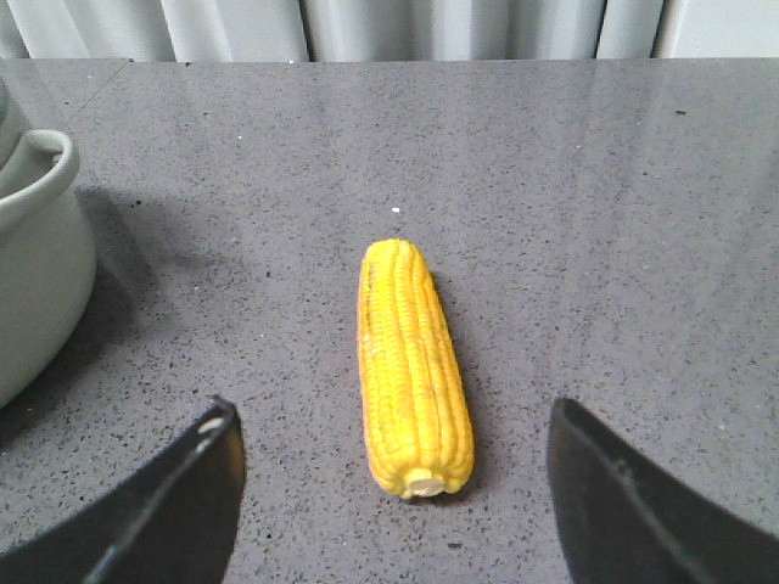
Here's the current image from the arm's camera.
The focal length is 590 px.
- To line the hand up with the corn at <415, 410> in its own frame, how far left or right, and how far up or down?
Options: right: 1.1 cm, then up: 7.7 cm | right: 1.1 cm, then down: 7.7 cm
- right: 1.1 cm, then down: 7.7 cm
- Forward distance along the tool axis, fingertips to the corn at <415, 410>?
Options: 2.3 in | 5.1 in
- 5.1 in
